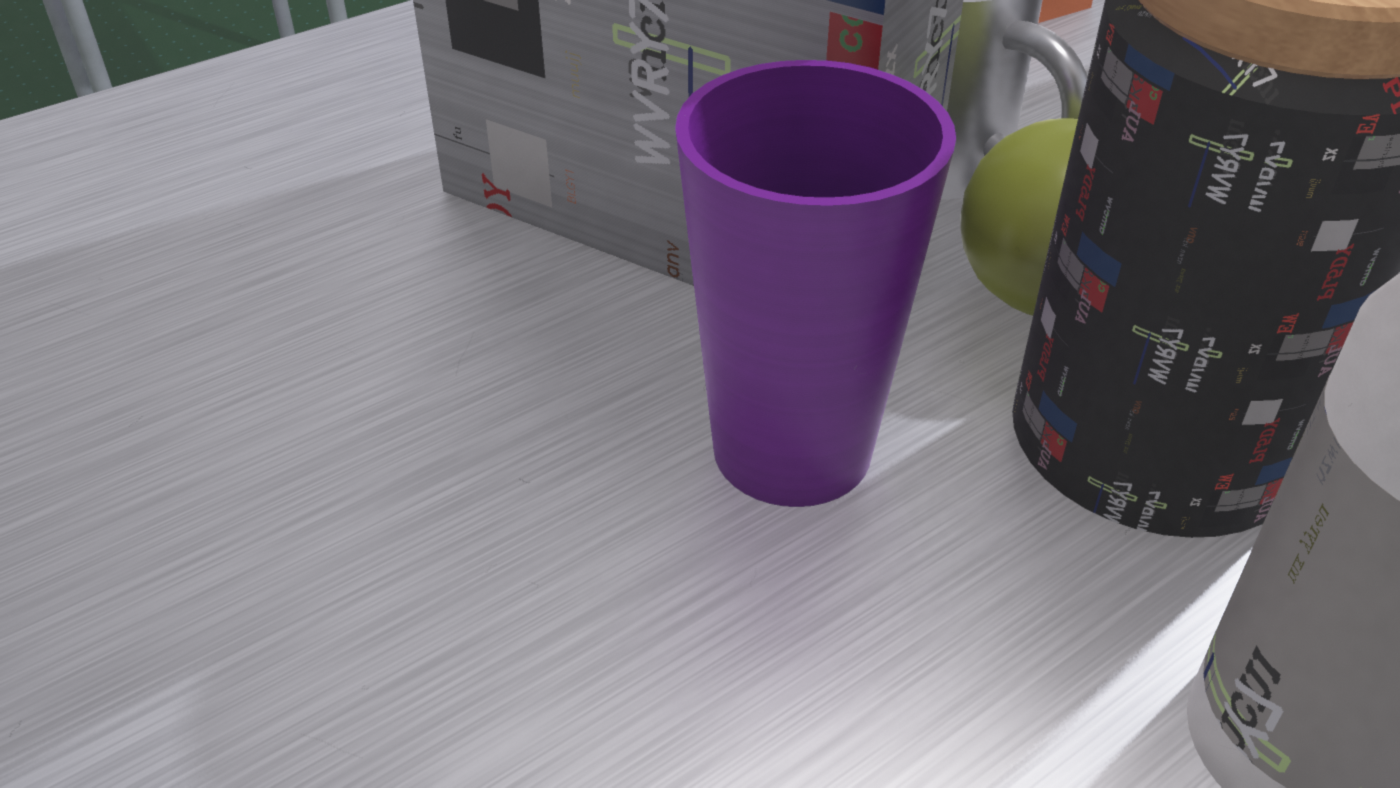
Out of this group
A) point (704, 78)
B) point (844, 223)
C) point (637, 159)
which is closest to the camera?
point (844, 223)

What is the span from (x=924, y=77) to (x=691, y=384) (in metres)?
0.11

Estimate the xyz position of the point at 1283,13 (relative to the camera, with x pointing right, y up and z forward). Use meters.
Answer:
(0.113, 0.073, 0.246)

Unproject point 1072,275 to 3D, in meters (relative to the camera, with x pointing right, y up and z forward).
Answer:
(0.092, 0.029, 0.315)

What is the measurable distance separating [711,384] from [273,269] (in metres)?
0.18

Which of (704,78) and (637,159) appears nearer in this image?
(704,78)

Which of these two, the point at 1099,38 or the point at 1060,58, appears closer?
the point at 1099,38

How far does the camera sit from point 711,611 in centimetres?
32.5

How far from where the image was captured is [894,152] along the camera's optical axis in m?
0.32

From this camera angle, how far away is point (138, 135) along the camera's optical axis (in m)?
0.50

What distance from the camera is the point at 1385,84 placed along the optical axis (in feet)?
0.83

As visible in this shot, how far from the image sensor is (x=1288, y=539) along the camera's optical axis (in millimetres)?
249

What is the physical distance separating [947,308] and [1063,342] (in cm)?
9.4

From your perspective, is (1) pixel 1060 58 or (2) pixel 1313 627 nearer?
(2) pixel 1313 627

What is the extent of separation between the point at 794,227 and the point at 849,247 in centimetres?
1.4

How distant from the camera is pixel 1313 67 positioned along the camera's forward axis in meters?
0.25

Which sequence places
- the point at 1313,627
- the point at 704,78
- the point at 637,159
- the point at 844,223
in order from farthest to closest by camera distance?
the point at 637,159 → the point at 704,78 → the point at 844,223 → the point at 1313,627

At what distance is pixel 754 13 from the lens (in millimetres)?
349

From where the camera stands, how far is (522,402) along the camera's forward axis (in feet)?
1.26

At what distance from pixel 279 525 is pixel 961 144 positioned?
0.26m

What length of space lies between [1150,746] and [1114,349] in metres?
0.09

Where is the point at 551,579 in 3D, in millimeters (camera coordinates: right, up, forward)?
(-39, -49, 333)

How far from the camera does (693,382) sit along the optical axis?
1.280 feet
